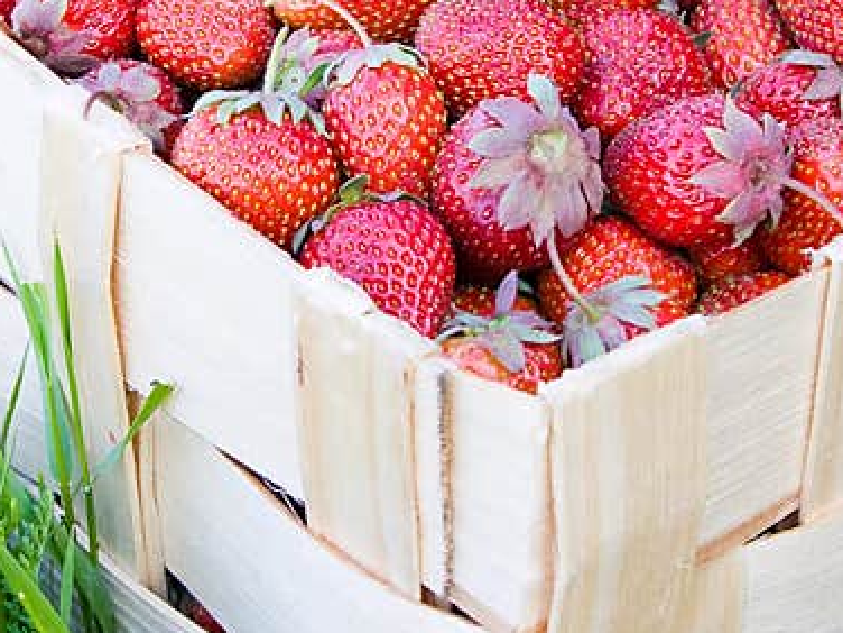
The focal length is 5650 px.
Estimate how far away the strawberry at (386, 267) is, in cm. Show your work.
Endpoints: (312, 227), (451, 310)
True span ≈ 2.8 cm
Span in pixels = √((451 - 312)² + (310 - 227)²) = 162 px
Distance from the camera = focal length × true span / span in pixels = 5650 × 2.8 / 162 = 97.7 cm
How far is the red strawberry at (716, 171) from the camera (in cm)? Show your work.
Endpoints: (607, 183), (803, 184)
True span ≈ 3.4 cm
Span in pixels = √((803 - 607)² + (184 - 183)²) = 196 px
Distance from the camera = focal length × true span / span in pixels = 5650 × 3.4 / 196 = 98.0 cm
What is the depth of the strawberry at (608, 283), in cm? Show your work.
Endpoints: (547, 317), (681, 256)
True span ≈ 2.5 cm
Span in pixels = √((681 - 547)² + (317 - 256)²) = 147 px
Distance from the camera = focal length × true span / span in pixels = 5650 × 2.5 / 147 = 96.1 cm
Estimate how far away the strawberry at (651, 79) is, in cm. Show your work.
Endpoints: (577, 110), (702, 50)
True span ≈ 2.5 cm
Span in pixels = √((702 - 577)² + (110 - 50)²) = 139 px
Distance from the camera = focal length × true span / span in pixels = 5650 × 2.5 / 139 = 101.6 cm
